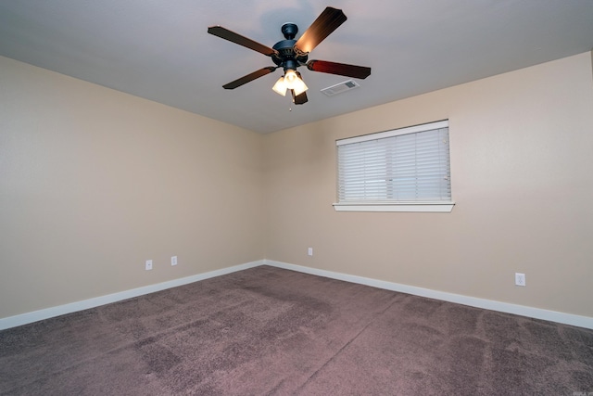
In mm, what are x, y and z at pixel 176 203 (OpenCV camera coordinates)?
(-1674, 78, 3492)

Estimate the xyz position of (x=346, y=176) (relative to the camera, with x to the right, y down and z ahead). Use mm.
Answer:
(751, -323, 3793)

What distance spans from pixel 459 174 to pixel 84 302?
4.31m

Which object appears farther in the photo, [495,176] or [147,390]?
[495,176]

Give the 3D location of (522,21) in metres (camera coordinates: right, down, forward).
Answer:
(1.67, -1.30, 1.85)

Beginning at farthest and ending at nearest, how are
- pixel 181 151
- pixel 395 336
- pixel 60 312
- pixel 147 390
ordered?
pixel 181 151 > pixel 60 312 > pixel 395 336 > pixel 147 390

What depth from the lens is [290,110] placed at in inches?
140

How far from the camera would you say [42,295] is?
2.43m

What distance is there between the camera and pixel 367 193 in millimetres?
3564

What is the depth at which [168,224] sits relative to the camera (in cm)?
339

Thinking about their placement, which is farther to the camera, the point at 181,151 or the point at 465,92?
the point at 181,151

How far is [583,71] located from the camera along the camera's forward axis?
2238 millimetres

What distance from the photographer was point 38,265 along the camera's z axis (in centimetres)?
242

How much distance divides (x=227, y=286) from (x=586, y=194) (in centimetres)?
391

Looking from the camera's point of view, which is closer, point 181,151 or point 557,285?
point 557,285

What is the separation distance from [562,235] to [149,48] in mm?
4051

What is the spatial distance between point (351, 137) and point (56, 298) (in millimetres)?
3899

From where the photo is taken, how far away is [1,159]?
7.47ft

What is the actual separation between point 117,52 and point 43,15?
0.48 meters

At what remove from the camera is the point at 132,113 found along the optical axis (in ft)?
10.1

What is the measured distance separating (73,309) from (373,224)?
11.6 feet

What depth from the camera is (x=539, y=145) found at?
2.41m

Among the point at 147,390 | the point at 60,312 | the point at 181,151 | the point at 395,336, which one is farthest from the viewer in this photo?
the point at 181,151
